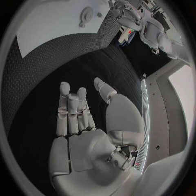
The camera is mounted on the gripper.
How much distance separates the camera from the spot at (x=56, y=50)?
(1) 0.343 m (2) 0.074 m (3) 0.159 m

(3) 0.159 m

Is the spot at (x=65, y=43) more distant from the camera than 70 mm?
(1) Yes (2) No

(1) Yes

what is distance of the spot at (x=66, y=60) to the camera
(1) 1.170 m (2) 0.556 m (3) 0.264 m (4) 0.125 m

(3) 0.264 m

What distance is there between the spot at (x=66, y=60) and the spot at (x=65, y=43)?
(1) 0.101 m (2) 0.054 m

(1) 0.101 m

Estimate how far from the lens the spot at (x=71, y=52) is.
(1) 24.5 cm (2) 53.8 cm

(1) 24.5 cm

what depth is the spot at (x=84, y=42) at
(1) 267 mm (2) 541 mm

(1) 267 mm

